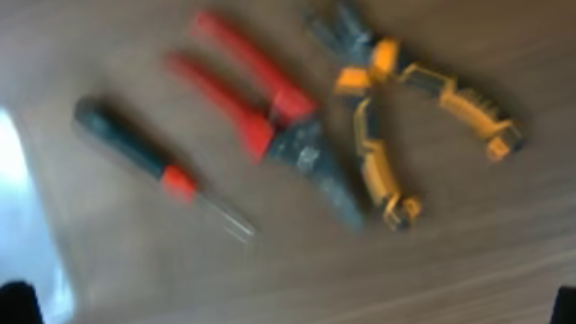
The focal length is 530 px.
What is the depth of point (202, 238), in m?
0.358
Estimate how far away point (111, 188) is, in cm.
36.7
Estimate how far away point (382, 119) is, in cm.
33.3
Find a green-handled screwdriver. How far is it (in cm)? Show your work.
Location: (98, 117)
Edge pixels: (79, 100), (245, 242)
Size in pixels = sqrt((245 - 79)^2 + (242 - 100)^2) = 218 px
Actual size ≈ 15.1 cm
Depth = focal length * actual size / size in pixels = 530 * 15.1 / 218 = 36.7 cm
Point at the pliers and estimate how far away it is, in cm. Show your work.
Location: (281, 133)
Edge pixels: (248, 151), (305, 94)
Size in pixels = sqrt((305 - 248)^2 + (151 - 94)^2) = 81 px
Actual size ≈ 5.2 cm
Depth = focal length * actual size / size in pixels = 530 * 5.2 / 81 = 34.0 cm
